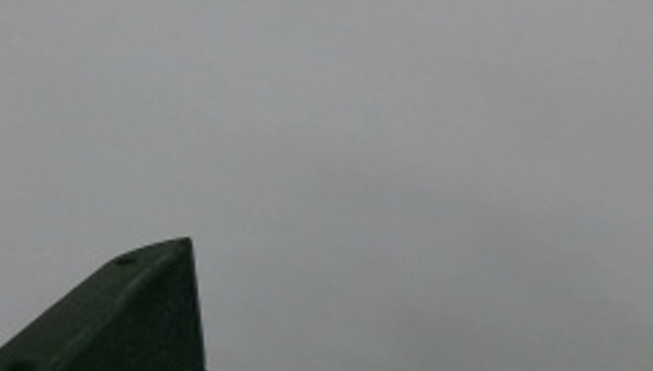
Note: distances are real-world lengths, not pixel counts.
Measured point to point, the spot at pixel 246,207 and the spot at pixel 274,163 are 20 millimetres apart.
The distance from the camera to the spot at pixel 274,163 comes out to 199 millimetres.
The spot at pixel 107,249 lies at roughly 174 millimetres from the camera.
Looking through the camera, the spot at pixel 562,110 is about 227 millimetres away.
